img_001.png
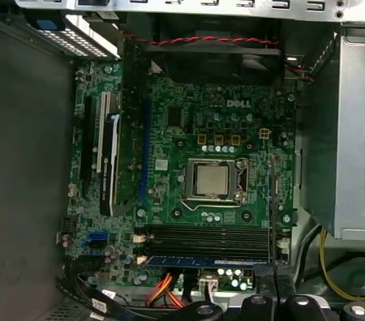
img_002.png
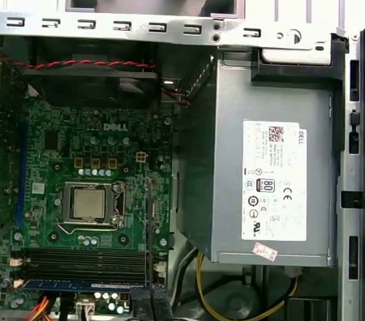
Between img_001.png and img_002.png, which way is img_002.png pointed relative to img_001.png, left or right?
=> right
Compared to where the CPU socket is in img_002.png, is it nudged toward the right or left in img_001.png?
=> right
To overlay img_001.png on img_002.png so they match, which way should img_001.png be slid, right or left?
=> left
